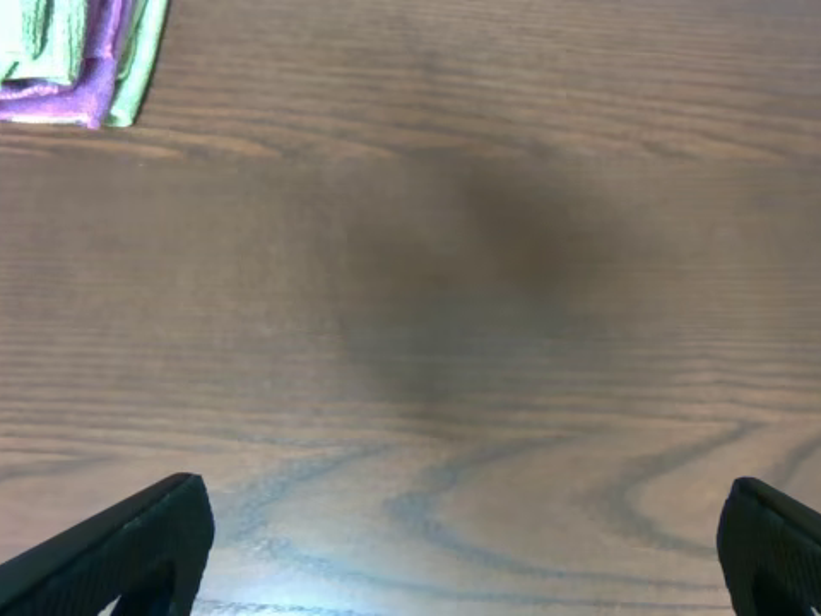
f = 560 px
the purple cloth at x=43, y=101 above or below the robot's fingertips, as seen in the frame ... Above
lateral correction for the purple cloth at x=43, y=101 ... Left
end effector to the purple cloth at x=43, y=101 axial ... 26cm
